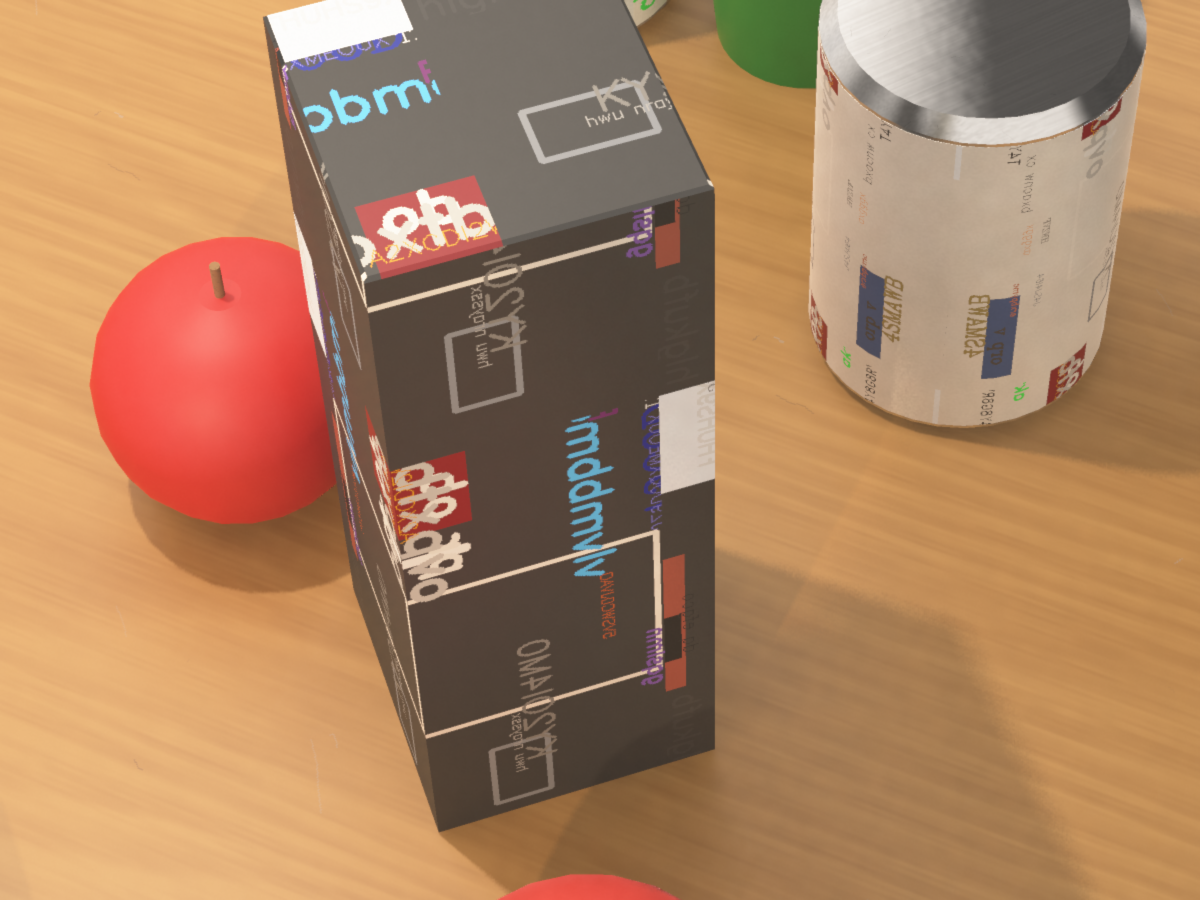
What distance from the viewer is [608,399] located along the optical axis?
0.619 meters

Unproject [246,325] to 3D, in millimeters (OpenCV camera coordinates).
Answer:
(-81, -29, 734)

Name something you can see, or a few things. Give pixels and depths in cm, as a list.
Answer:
- can (969,198): 71.7 cm

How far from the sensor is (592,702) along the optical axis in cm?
70.1

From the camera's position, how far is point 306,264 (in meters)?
0.659

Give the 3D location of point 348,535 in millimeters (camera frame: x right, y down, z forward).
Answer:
(-58, 20, 737)

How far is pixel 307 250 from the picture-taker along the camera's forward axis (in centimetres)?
64.9

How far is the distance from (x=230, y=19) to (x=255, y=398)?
0.187 m

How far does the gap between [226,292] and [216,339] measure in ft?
0.042

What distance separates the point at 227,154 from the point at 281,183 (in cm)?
1.9

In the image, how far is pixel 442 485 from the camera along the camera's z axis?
2.042 ft

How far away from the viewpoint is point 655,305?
23.66 inches

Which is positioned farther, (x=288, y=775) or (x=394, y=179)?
(x=288, y=775)

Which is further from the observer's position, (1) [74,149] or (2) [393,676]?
(1) [74,149]

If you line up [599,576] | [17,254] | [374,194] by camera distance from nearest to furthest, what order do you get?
[374,194] < [599,576] < [17,254]

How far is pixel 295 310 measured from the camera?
0.739 meters

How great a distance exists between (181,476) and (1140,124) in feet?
0.917

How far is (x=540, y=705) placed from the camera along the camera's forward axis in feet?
2.280
